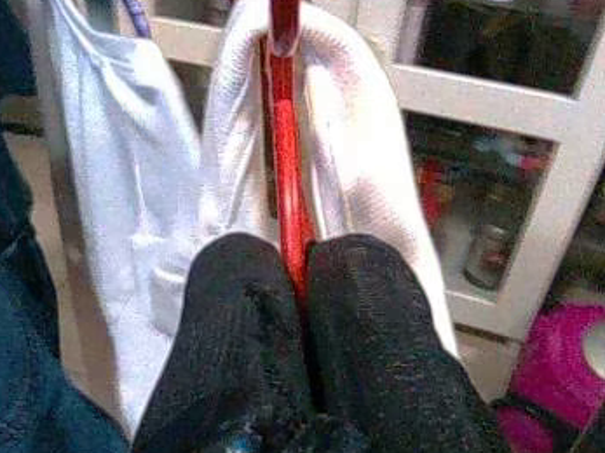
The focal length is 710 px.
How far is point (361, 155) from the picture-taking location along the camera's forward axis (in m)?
0.120

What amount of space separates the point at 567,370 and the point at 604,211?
0.236 metres

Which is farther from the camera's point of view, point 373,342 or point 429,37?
point 429,37

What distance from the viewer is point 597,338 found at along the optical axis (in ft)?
3.410

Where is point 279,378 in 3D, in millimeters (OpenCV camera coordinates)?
(-2, 14, 64)

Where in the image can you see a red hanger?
(281, 16)

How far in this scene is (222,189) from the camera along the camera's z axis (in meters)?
0.127

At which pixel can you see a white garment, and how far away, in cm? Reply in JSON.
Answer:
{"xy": [342, 103], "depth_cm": 12.1}

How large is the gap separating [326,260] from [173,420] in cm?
3.7

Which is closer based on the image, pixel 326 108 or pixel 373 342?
pixel 373 342

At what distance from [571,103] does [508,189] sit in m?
0.180

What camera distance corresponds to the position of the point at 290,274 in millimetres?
101

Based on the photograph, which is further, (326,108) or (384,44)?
(384,44)

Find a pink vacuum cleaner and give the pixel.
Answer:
[595,384]

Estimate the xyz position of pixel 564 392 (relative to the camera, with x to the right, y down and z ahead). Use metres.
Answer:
(0.364, 0.233, 1.022)

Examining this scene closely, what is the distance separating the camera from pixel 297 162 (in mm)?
117

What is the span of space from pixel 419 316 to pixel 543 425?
1.063 meters

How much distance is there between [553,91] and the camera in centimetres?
97.1

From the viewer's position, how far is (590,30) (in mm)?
915

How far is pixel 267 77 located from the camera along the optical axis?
4.72 inches
